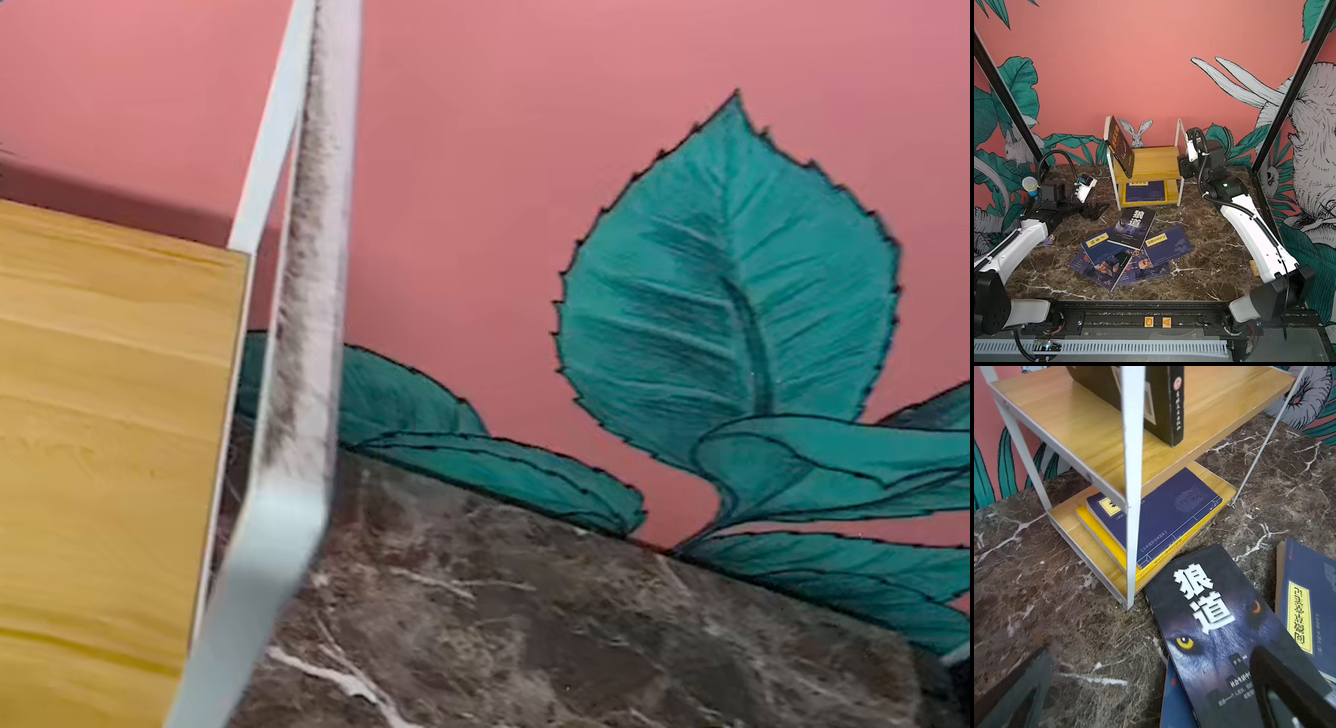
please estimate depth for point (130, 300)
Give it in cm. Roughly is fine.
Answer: Roughly 34 cm.
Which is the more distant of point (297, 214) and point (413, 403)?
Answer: Point (413, 403).
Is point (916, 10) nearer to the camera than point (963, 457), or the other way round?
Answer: Point (916, 10).
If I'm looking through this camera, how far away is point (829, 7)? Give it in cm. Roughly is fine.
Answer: Roughly 42 cm.
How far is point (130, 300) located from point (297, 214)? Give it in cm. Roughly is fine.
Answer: Roughly 19 cm.
